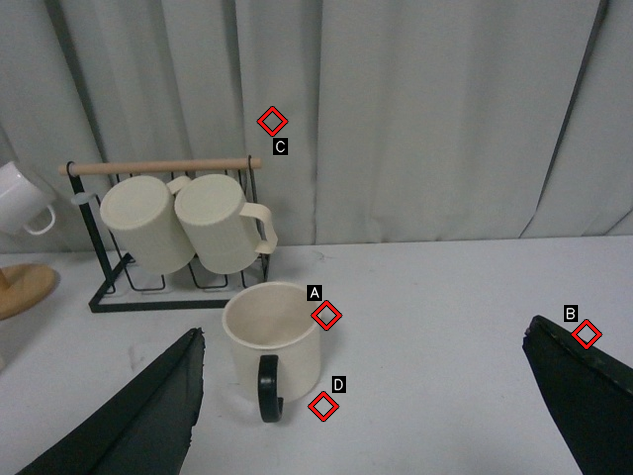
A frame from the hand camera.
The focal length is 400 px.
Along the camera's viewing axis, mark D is 0.381 m out.
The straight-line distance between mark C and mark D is 0.339 m.
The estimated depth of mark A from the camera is 0.496 m.
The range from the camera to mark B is 0.454 m.
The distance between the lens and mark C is 0.498 m.
